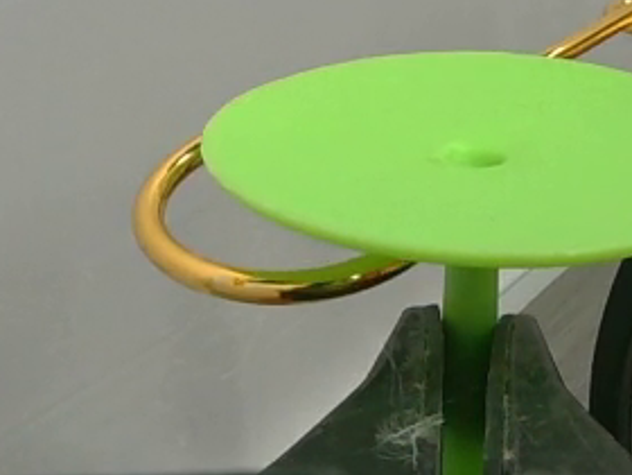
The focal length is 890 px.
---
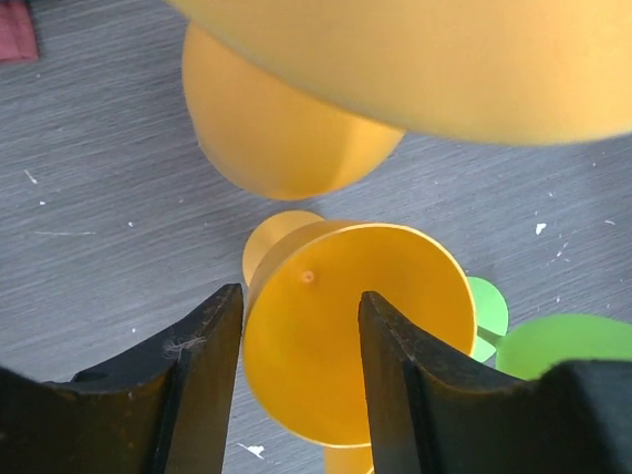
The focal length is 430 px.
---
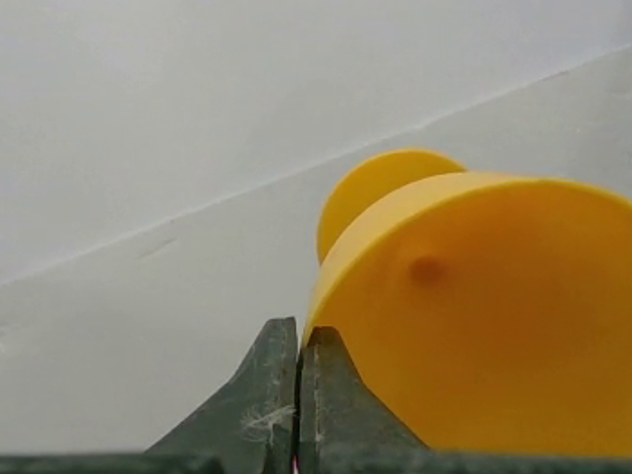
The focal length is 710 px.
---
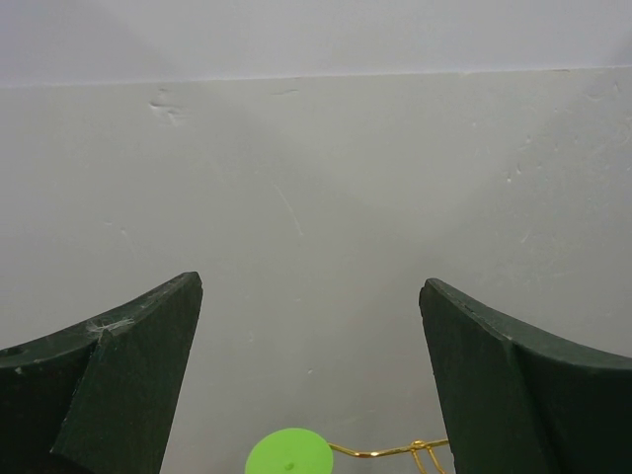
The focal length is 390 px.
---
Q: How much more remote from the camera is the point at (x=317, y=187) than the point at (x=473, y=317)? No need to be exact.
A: 13 inches
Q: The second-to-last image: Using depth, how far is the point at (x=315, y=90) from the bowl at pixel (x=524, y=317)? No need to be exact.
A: 14 inches
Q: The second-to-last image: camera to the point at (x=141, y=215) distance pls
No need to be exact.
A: 18 inches
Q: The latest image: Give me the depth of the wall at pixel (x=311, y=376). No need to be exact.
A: 19 inches
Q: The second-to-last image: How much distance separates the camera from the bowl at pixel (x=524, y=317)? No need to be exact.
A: 7 inches
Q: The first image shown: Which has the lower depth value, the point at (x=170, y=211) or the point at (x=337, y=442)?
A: The point at (x=337, y=442)
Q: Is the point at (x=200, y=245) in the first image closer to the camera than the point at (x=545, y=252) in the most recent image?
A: Yes
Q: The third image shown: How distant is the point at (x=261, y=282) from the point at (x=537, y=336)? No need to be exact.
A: 13 inches
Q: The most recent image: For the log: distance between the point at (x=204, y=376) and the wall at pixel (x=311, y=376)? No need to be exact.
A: 5 inches
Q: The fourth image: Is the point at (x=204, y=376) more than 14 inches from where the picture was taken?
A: Yes
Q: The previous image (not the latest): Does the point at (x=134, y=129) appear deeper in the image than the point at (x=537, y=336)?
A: Yes
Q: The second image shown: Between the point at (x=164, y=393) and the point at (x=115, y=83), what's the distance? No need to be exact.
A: 10 inches
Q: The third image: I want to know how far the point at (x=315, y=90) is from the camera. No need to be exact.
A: 20 inches
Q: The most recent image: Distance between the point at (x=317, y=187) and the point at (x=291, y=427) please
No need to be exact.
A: 13 inches
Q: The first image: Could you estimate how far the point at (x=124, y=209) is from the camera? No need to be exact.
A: 12 inches
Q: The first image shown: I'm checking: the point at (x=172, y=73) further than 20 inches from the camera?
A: No
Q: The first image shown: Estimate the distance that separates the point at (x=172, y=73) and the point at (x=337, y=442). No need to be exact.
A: 9 inches
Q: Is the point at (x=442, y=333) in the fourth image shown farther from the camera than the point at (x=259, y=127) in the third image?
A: No
